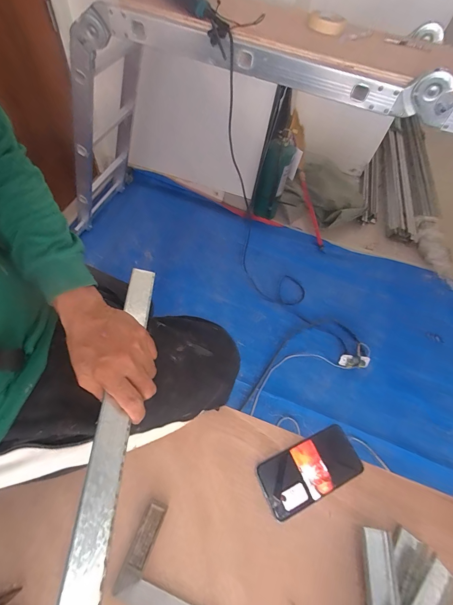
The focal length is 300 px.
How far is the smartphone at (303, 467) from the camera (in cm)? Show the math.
Edges: (264, 497), (351, 445)
Real span across the view ≈ 15.3 cm
Span in the image = √((351 − 264)² + (497 − 445)²) = 101 px
Distance from the camera = focal length × real span / span in the image = 300 × 15.3 / 101 = 45.4 cm
